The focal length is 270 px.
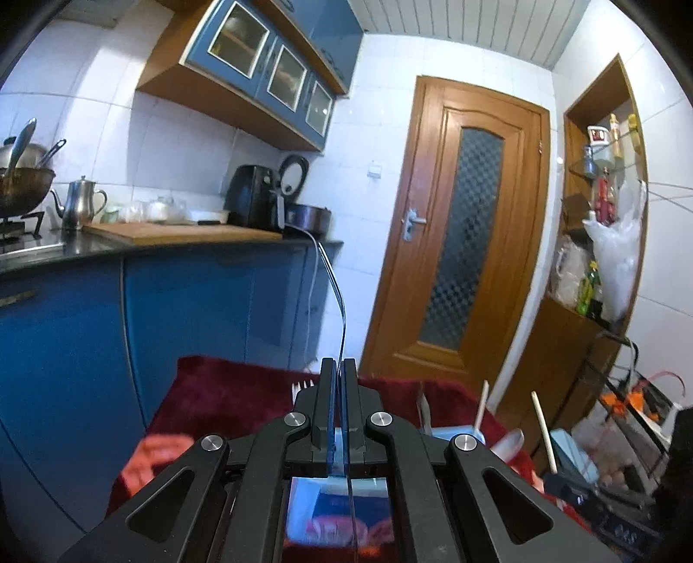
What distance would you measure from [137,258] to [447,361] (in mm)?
1540

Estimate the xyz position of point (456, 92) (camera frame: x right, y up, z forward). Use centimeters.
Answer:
(68.4, 121.1, 112.9)

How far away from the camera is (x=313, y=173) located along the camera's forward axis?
4.967 feet

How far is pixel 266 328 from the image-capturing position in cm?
102.4

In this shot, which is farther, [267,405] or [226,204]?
[226,204]

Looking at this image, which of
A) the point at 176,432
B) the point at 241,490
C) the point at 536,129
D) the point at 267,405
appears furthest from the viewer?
the point at 536,129

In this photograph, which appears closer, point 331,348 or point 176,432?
point 176,432

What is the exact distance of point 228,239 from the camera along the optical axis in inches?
26.06

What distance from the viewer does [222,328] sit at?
765mm

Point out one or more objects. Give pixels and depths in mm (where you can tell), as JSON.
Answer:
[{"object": "metal fork", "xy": [336, 295]}, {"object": "box", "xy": [342, 507], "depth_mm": 153}, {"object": "wooden door", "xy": [468, 243], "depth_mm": 1317}]

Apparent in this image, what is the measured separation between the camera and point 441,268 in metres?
1.385

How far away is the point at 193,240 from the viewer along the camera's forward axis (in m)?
0.546

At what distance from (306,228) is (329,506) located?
4.209 feet

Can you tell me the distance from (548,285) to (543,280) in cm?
11.1

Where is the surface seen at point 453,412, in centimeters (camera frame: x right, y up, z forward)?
(21.0, -21.5, 43.5)

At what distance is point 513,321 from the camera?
4.253 feet

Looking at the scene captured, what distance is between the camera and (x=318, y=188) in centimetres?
152.4

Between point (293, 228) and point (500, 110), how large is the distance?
1.405 metres
